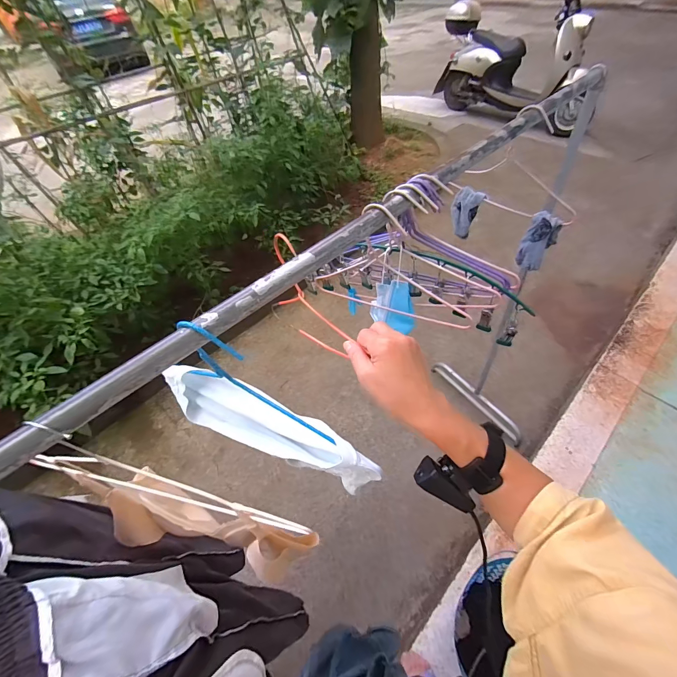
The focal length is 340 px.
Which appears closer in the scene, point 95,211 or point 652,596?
point 652,596

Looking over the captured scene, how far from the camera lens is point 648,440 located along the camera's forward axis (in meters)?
1.469

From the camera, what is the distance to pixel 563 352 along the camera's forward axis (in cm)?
189.7

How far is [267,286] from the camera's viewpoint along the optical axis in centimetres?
35.4

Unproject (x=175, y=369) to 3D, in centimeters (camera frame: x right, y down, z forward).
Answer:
(-23.1, 4.3, 49.5)

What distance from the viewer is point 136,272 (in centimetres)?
164.8

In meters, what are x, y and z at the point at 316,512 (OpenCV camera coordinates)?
(-0.092, 0.749, 1.501)

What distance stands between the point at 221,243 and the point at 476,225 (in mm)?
1882

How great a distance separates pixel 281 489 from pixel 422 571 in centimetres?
66.2

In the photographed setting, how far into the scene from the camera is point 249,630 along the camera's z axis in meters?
0.581

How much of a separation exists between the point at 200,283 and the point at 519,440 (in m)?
1.787

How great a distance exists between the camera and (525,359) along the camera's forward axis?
6.526 ft

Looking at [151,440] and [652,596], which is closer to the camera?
[652,596]

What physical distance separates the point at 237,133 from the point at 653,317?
2844 mm

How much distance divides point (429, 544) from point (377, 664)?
1043 millimetres

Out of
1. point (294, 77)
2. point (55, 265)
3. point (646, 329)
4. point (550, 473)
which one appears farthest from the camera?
point (294, 77)

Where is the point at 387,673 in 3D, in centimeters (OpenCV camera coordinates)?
(6.4, 42.3, 44.1)

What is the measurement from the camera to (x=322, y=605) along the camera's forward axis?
4.279 ft

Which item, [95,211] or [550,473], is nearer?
[550,473]

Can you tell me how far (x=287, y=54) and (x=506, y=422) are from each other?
2562 millimetres

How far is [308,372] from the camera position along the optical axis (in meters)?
1.875

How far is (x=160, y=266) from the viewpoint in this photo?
1701 mm

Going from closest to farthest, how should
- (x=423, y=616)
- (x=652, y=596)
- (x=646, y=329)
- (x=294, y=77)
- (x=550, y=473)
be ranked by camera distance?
(x=652, y=596) < (x=423, y=616) < (x=550, y=473) < (x=646, y=329) < (x=294, y=77)
